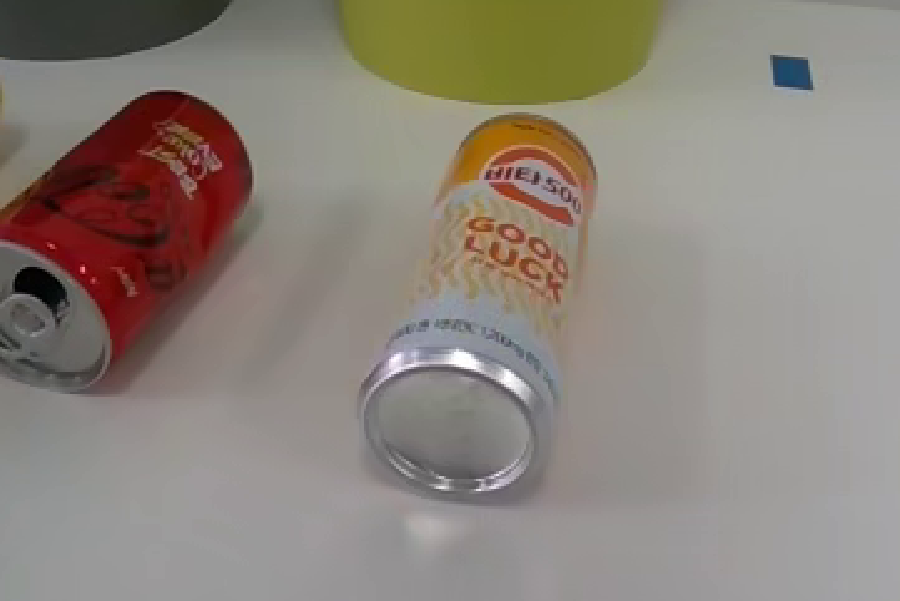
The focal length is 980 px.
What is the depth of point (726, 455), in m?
0.291
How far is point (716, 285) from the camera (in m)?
0.355
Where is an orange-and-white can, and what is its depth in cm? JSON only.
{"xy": [492, 298], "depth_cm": 25.6}
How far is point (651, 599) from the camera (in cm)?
25.2
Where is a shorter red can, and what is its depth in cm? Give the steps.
Pixel: (100, 230)
Edges: (42, 174), (171, 303)
Apparent size = √((171 − 42)² + (303 − 174)²) = 182 px
Real size ≈ 5.3 cm
Distance from the camera = focal length × real size / apparent size = 980 × 5.3 / 182 = 28.5 cm
